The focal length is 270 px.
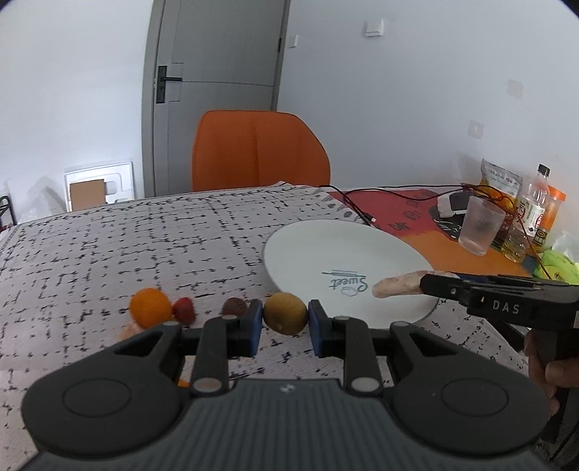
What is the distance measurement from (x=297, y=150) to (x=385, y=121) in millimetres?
421

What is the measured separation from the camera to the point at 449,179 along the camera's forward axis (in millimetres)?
775

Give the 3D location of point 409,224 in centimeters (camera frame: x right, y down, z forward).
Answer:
(25.6, -3.6, 52.7)

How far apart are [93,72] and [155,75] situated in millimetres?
400

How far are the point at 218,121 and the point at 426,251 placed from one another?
646 millimetres

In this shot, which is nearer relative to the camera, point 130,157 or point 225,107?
point 130,157

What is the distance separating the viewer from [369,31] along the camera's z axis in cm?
86.8

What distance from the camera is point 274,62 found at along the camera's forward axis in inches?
59.67

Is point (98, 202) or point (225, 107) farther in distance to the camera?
point (225, 107)

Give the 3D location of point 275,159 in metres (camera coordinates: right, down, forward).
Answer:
(-0.038, -0.269, 0.854)

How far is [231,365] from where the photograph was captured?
0.20 meters

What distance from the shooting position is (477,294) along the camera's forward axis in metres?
0.15

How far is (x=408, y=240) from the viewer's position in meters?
0.46

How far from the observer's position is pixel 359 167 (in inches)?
45.55

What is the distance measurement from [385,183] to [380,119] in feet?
0.90

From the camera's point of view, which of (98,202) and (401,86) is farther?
(98,202)

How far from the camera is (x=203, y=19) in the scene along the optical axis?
3.769 ft
